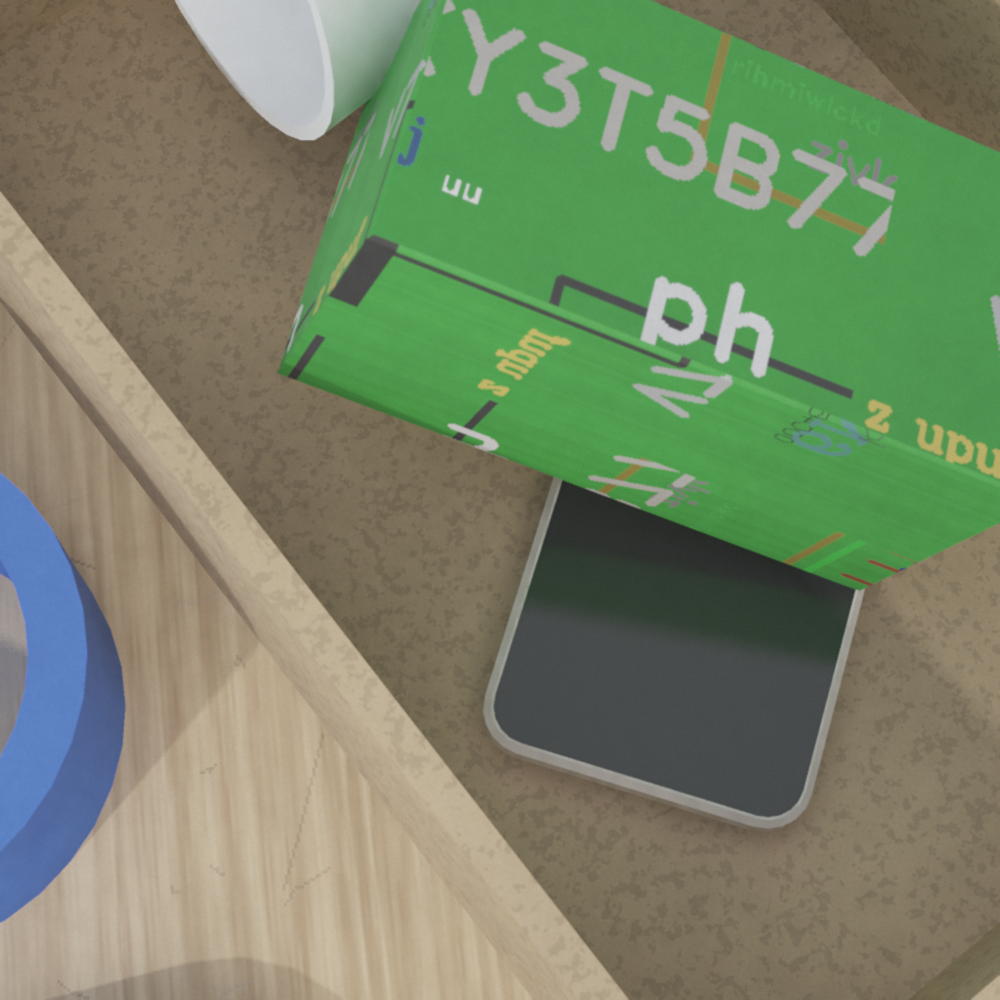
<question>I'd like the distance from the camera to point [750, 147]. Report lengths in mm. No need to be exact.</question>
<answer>Roughly 354 mm</answer>
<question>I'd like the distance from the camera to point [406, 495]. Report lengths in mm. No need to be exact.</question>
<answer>Roughly 430 mm</answer>
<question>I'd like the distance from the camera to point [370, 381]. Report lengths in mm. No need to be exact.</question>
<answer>Roughly 378 mm</answer>
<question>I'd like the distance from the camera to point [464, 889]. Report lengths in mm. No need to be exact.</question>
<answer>Roughly 379 mm</answer>
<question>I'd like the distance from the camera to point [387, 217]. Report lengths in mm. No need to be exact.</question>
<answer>Roughly 327 mm</answer>
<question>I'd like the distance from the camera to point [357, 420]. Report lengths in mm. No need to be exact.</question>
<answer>Roughly 435 mm</answer>
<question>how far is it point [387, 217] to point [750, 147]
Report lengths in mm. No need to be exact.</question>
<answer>Roughly 70 mm</answer>
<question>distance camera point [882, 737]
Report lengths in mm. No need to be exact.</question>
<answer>Roughly 417 mm</answer>
